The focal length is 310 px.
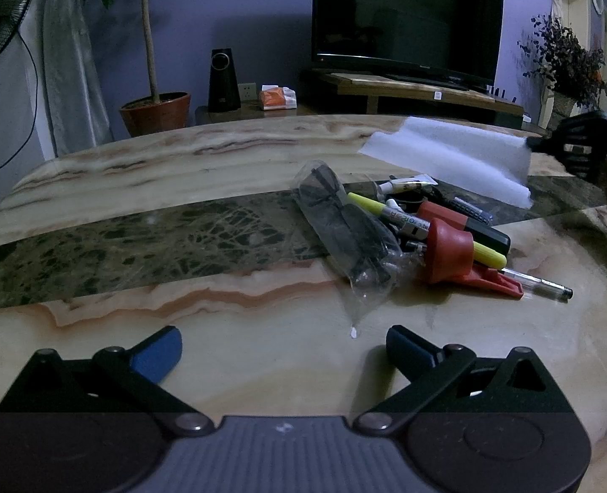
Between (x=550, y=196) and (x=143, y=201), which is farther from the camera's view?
(x=550, y=196)

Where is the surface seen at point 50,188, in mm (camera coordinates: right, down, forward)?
(-331, -79, 308)

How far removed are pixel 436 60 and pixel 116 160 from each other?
1373mm

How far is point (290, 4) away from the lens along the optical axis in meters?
1.098

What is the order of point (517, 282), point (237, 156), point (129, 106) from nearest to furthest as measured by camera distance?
1. point (517, 282)
2. point (237, 156)
3. point (129, 106)

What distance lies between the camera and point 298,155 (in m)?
0.363

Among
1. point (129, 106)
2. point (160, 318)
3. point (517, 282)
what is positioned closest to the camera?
point (160, 318)

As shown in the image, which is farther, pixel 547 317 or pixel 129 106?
pixel 129 106

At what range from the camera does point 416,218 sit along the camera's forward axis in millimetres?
216

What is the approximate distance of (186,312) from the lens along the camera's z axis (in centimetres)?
16.7

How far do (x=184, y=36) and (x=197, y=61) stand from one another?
0.136 metres

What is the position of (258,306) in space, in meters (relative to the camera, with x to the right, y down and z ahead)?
(-0.025, 0.034, 0.174)

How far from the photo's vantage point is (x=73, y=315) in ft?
0.513

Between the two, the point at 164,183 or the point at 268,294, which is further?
the point at 164,183

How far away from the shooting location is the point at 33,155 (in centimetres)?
70.8

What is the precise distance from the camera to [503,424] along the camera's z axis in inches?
1.96

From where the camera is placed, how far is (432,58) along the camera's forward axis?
1.140 meters

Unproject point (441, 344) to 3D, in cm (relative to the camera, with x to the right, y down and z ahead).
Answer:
(7.6, 5.3, 15.5)

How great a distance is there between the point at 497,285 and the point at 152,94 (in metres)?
1.059

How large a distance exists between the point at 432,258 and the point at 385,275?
0.030 m

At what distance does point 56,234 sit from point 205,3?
1291 mm

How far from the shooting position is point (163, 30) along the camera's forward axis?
99.5 centimetres

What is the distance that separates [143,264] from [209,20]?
1324mm
